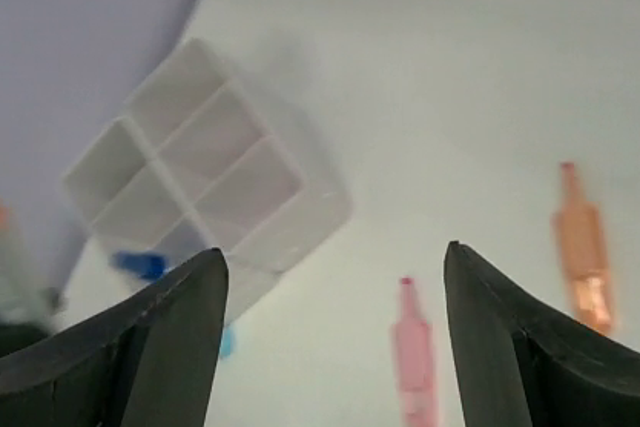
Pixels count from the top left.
what's the forward distance to the orange marker at pixel column 579, row 231 from the fingertips along the tool axis
14.4 centimeters.

Figure out whether the orange marker at pixel column 579, row 231 lies left or right of the hand.
Right.

